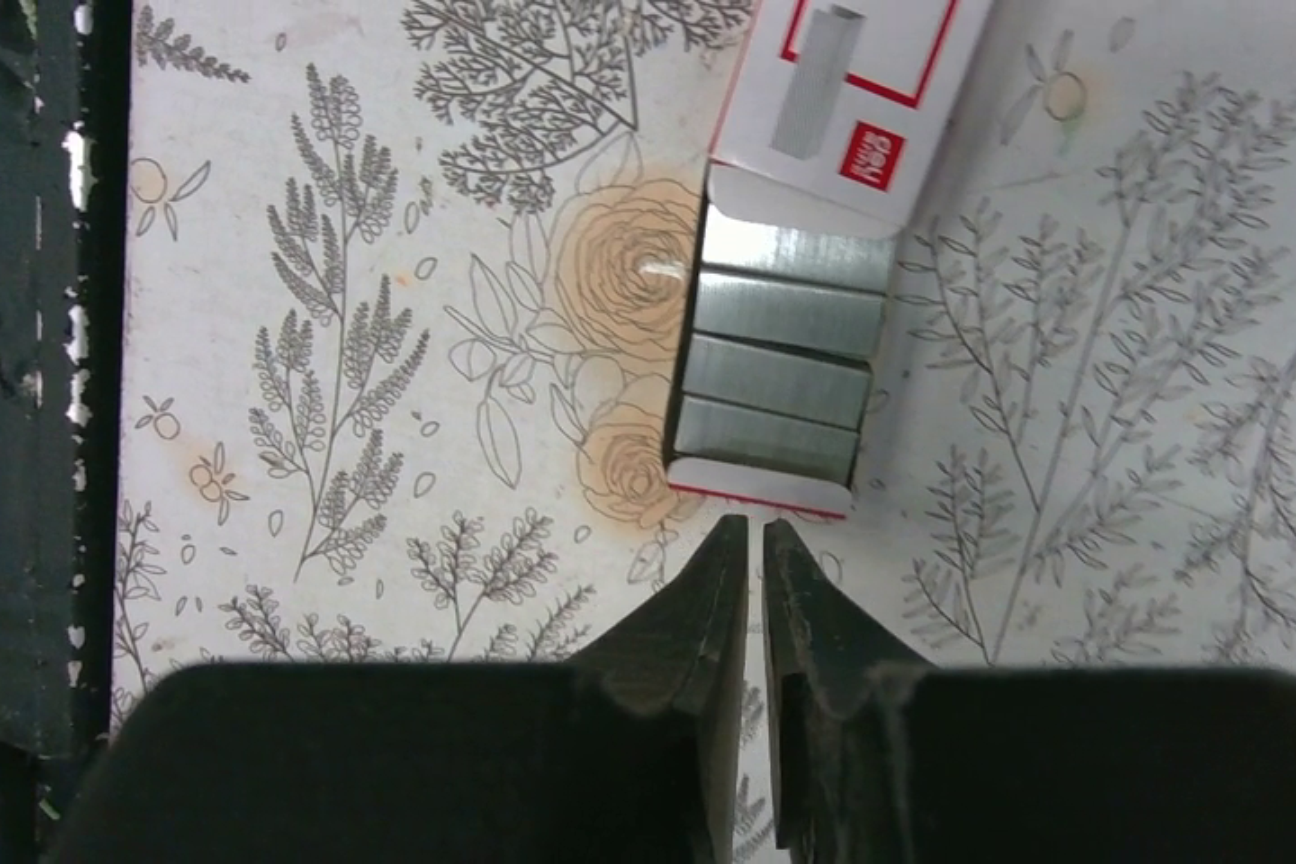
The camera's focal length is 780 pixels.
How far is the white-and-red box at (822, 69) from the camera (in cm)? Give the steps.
Actual size ~ 3.8 cm
Edge pixels: (747, 41), (948, 117)
Apparent size = sqrt((948 - 747)**2 + (117 - 41)**2) = 215 px
Distance from the camera = focal length * actual size / apparent size = 780 * 3.8 / 215 = 13.8 cm
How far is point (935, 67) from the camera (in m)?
0.137
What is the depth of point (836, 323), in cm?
15.2
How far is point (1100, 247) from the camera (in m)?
0.156
